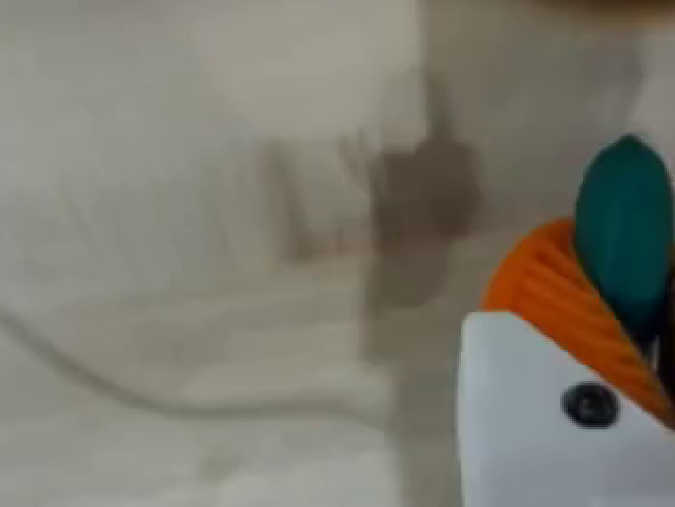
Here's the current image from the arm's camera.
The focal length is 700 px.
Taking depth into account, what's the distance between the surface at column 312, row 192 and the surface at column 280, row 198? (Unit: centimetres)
1.1 centimeters.
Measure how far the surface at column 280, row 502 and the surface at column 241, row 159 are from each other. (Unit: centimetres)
14.6 centimeters.
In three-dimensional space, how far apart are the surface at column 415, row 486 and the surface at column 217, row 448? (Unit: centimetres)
8.4 centimeters.
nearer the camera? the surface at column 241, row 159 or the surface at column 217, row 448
The surface at column 241, row 159.
